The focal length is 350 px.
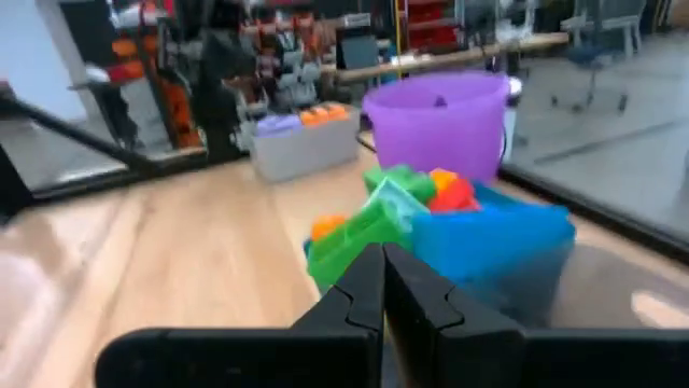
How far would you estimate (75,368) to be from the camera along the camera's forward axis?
28.0 centimetres

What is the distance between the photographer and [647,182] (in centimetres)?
211.1

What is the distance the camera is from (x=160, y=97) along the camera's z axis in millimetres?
2507

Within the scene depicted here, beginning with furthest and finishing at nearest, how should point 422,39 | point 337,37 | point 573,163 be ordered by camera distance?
point 422,39
point 573,163
point 337,37

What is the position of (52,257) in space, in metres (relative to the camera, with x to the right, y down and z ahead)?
(-0.386, 0.079, 0.453)

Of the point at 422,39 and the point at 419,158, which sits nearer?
the point at 419,158

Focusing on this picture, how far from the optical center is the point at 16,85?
431.0 cm

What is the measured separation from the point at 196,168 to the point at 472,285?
617 mm

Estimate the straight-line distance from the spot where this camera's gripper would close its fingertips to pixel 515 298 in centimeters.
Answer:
14.9

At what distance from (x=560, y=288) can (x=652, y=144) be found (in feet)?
10.592

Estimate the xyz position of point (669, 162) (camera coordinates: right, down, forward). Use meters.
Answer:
(2.165, -0.234, 2.312)

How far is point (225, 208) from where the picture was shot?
1.693 ft

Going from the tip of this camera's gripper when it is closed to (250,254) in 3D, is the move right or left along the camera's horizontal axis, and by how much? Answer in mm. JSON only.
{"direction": "left", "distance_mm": 120}

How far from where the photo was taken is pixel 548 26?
4.081 metres

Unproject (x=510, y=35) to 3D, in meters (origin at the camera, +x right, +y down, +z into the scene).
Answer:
(1.318, -1.296, 2.765)

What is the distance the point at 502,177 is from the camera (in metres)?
0.485

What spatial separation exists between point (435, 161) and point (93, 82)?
4.598 meters

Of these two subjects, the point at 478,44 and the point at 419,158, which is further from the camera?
the point at 478,44

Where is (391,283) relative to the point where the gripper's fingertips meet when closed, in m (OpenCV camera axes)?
(0.001, 0.003, -0.024)

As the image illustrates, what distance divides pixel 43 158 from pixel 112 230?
4913 millimetres

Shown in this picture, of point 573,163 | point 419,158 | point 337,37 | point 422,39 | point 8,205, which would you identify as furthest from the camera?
point 422,39

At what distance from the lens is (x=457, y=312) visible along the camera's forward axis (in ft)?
0.206

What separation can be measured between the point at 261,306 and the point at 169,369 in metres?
0.300

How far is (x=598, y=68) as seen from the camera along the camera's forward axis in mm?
3379

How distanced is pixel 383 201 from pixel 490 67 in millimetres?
3207

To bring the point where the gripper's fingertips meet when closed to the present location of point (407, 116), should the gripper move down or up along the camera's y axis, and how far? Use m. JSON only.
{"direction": "up", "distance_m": 0.103}

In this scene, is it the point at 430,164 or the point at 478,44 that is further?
the point at 478,44
